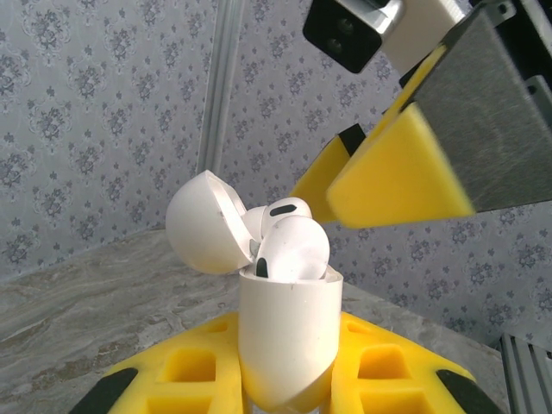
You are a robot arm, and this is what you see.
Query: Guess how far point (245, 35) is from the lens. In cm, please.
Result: About 70.3 cm.
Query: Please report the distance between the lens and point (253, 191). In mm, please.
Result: About 815 mm from the camera.
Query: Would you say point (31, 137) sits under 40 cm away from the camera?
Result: no
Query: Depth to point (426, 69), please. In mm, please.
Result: Estimated at 92 mm.
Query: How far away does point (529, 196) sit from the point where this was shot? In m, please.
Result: 0.082 m, roughly.
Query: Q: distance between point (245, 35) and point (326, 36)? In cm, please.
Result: Around 61.4 cm.
